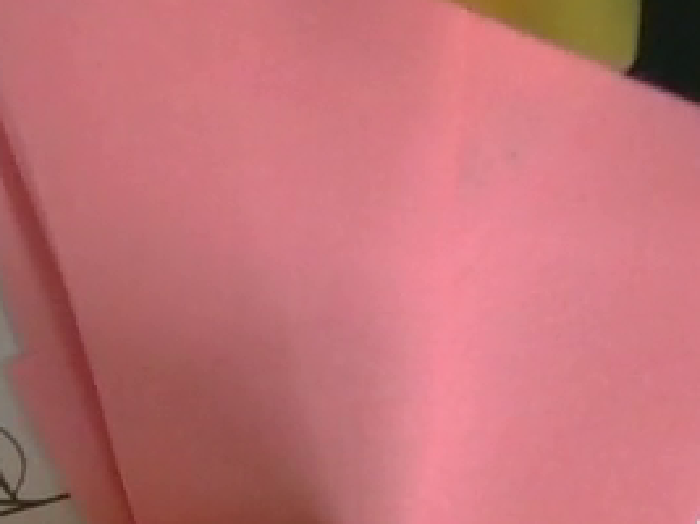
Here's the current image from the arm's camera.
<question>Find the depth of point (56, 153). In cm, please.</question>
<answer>7.6 centimetres</answer>
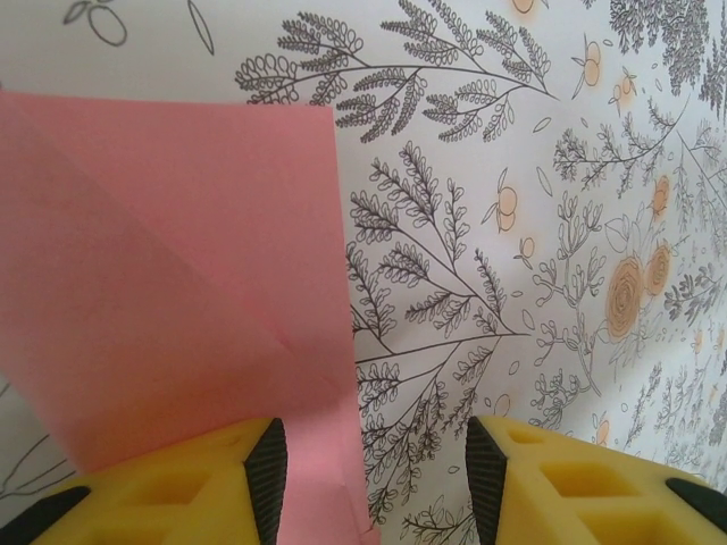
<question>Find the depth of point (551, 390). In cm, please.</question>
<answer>17.2 centimetres</answer>
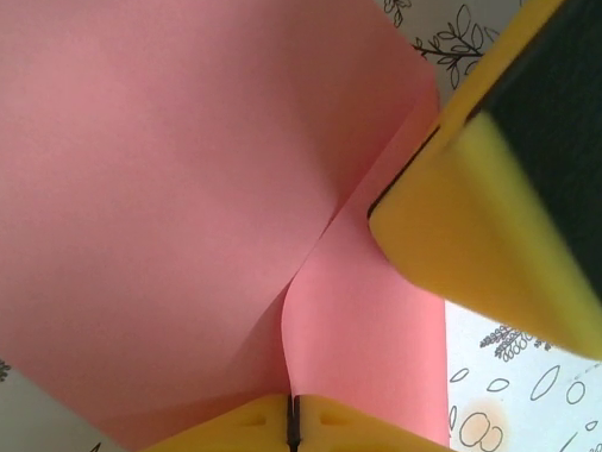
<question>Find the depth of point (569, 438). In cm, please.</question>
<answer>12.1 centimetres</answer>
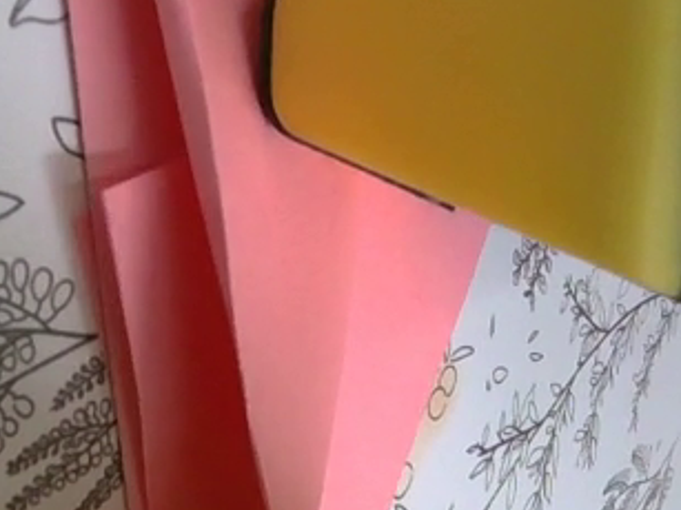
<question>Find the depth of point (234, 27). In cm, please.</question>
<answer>8.1 centimetres</answer>
